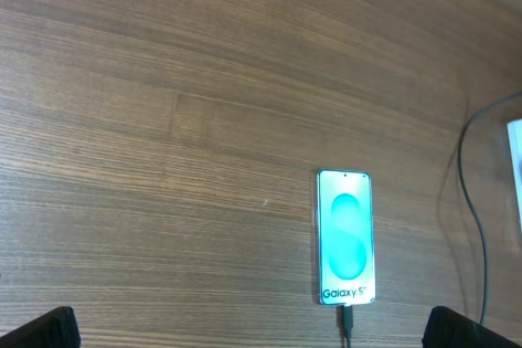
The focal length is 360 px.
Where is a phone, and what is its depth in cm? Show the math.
Location: (345, 227)
Edges: (344, 171), (347, 304)
Span in pixels = sqrt((347 - 344)**2 + (304 - 171)**2) = 133 px
Actual span ~ 14.5 cm
Distance = focal length * actual span / span in pixels = 360 * 14.5 / 133 = 39.2 cm
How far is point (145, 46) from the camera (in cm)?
34.2
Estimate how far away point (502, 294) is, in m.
0.49
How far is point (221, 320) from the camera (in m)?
0.34
